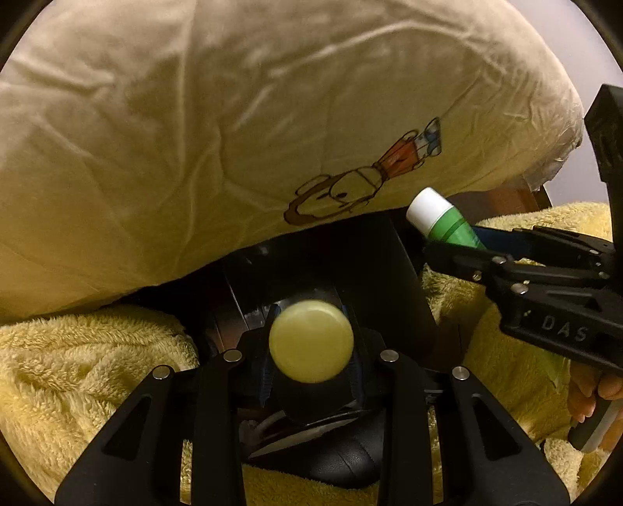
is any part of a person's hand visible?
Yes, some fingers show at the right edge.
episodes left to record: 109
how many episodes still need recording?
There are 109 episodes left to record.
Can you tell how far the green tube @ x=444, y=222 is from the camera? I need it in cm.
12.4
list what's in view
cream pillow, fuzzy yellow fabric, green tube with white cap, pale yellow round object, black grippers, fingers
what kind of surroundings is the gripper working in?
It's working among soft furnishings, with fuzzy yellow fabric around a dark, shiny surface.
